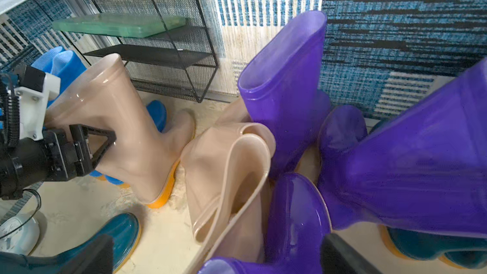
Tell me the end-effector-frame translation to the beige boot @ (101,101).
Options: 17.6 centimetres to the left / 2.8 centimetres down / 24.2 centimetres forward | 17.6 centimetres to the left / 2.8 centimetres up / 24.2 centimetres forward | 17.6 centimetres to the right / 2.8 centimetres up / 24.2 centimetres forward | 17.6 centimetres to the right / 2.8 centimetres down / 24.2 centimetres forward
17.6 centimetres to the left / 2.8 centimetres down / 24.2 centimetres forward
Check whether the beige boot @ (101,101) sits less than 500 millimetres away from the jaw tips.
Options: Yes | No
Yes
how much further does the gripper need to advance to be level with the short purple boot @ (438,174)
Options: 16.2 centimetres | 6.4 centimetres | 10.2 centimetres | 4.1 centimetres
10.2 centimetres
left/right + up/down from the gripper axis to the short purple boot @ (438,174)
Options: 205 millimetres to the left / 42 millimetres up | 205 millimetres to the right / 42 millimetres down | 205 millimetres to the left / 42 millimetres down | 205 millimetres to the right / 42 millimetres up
205 millimetres to the right / 42 millimetres down
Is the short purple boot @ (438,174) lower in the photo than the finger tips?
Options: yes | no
no
